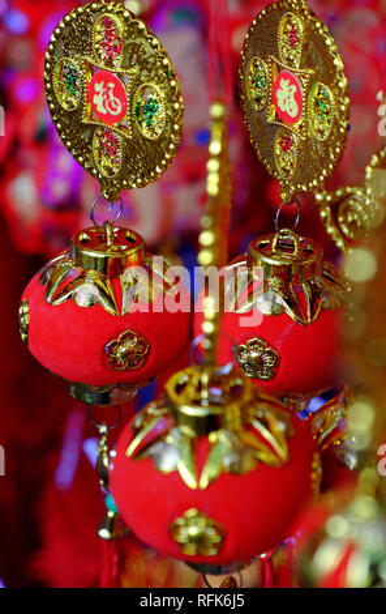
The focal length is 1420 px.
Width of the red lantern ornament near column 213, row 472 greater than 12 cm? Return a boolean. False
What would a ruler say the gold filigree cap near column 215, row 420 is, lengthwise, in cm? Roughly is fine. The length of the gold filigree cap near column 215, row 420 is about 4 cm.
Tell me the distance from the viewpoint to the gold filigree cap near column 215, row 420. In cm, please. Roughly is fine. The gold filigree cap near column 215, row 420 lies at roughly 33 cm from the camera.
